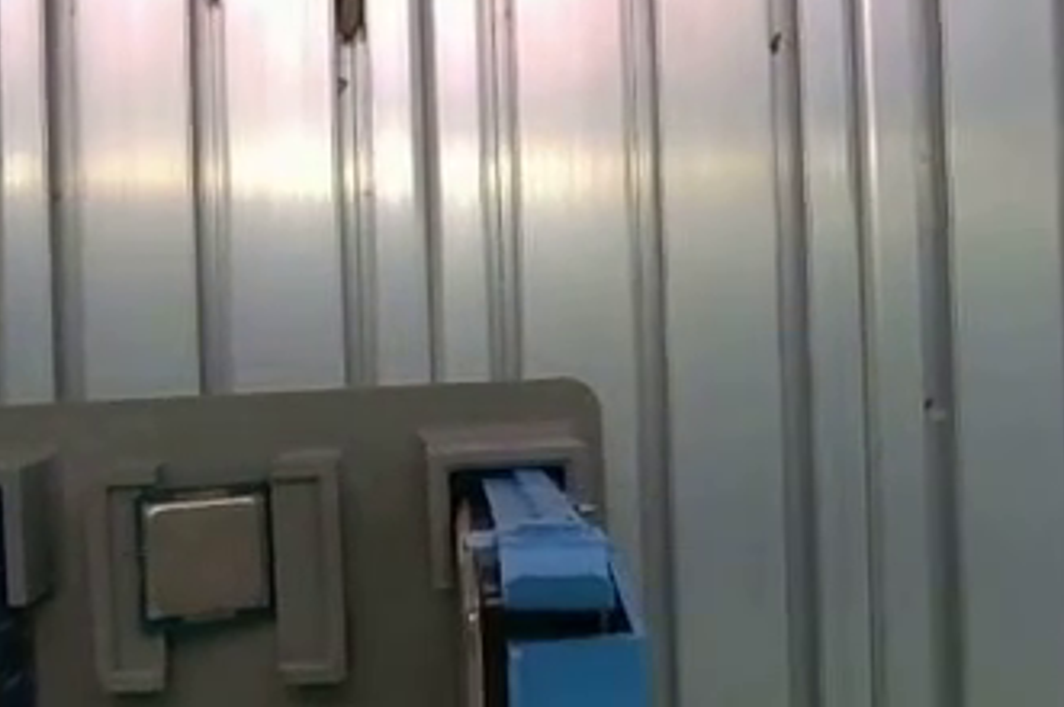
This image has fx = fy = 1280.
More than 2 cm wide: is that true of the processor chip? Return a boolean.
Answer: true
